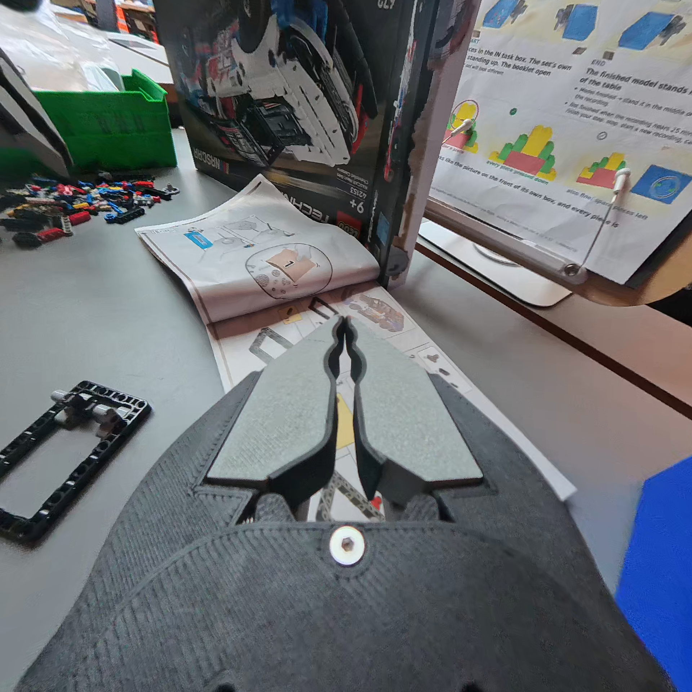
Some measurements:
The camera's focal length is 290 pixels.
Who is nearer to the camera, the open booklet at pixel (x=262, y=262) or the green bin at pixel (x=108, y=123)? The open booklet
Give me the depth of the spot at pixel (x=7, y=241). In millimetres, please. 324 millimetres
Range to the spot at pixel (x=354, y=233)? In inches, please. 14.4 inches
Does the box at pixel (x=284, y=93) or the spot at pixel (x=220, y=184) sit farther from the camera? The spot at pixel (x=220, y=184)
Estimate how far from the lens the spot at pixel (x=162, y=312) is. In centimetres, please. 27.9 centimetres
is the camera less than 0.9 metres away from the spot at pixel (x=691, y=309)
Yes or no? No
